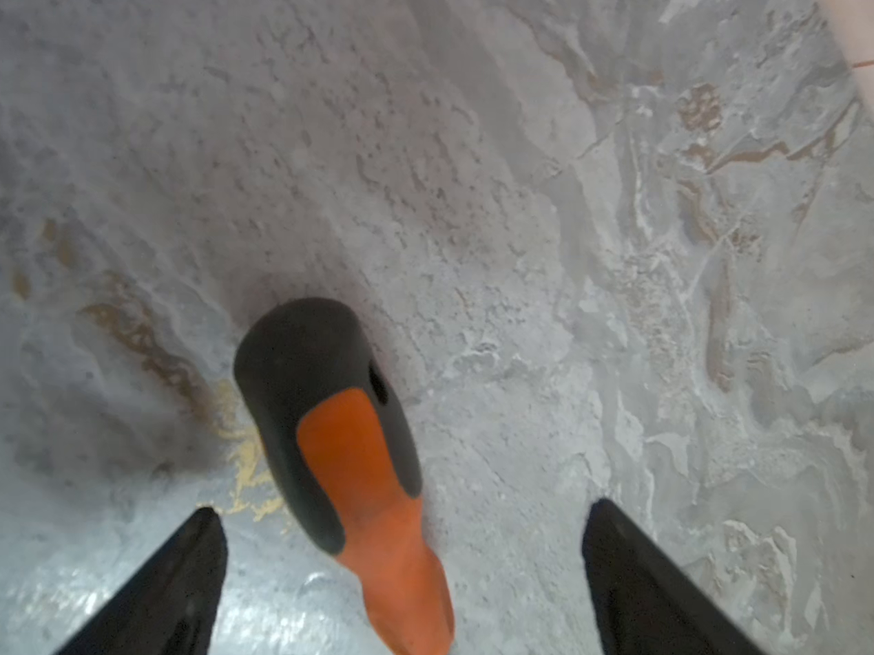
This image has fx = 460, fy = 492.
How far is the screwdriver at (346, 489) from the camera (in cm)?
9.1
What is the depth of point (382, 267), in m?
0.118
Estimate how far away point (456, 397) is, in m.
0.136
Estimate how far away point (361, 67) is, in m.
0.108
